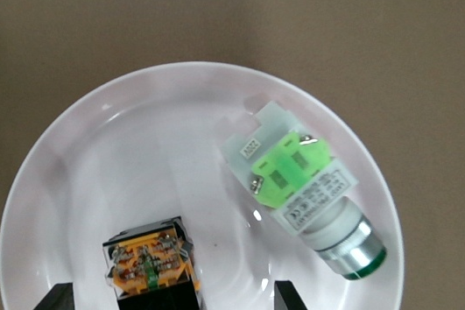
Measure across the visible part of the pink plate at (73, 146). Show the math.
Physical size: about 17.8 cm
Edge pixels: (2, 217), (398, 217)
Size in the image = 398 - 2 = 396 px
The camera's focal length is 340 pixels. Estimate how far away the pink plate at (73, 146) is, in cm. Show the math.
Depth = focal length * physical size / size in the image = 340 * 17.8 / 396 = 15.3 cm
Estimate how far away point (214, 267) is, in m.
0.169
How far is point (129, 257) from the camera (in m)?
0.147
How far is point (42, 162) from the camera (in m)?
0.159
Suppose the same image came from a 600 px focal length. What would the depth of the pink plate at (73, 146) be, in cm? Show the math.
Depth = focal length * physical size / size in the image = 600 * 17.8 / 396 = 27.0 cm
